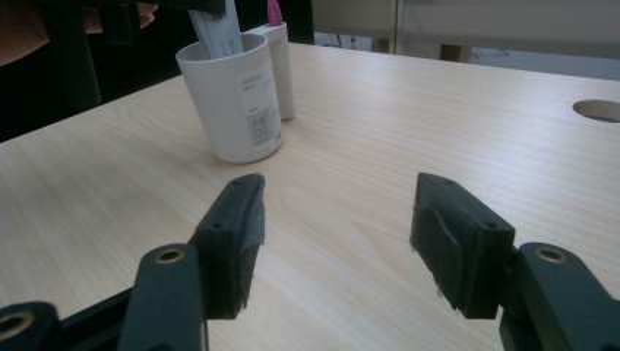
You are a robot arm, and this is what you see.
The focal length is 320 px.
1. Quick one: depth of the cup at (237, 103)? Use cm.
25.1
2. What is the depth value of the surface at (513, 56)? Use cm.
200.8
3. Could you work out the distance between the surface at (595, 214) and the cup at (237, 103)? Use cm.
25.6
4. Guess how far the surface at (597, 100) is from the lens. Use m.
0.315
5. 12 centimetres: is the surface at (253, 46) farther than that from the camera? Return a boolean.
true
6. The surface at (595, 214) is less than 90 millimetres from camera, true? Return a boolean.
false
